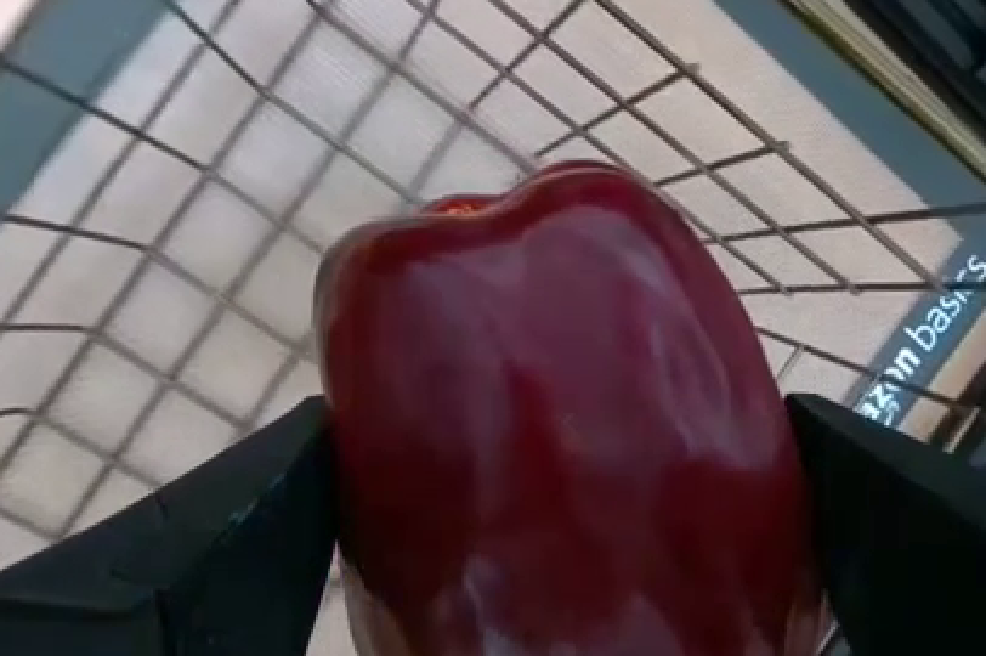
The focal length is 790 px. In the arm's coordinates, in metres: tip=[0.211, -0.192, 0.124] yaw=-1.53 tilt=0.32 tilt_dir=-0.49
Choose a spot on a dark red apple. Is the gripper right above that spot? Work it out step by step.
Dark red apple: pixel (552, 431)
Going straight down, the gripper lands at: (560, 423)
Gap right in the picture ≈ -0.008 m
Gap up in the picture ≈ 0.005 m
Picture right, in the arm's axes = (cos(yaw), sin(yaw)) = (cos(-1.53), sin(-1.53)) = (0.041, -0.999)
Picture up, in the arm's axes = (-sin(yaw), cos(yaw)) = (0.999, 0.041)
Move = gap right × picture right + gap up × picture up = -0.008 × (0.041, -0.999) + 0.005 × (0.999, 0.041) = (0.005, 0.008) m
New position = tip + move = (0.211, -0.192) + (0.005, 0.008) = (0.216, -0.184) m
Length of the move = √(0.005² + 0.008²) = 0.009 m
Lined up (within 0.02 m)? 0.009 < 0.02, so yes
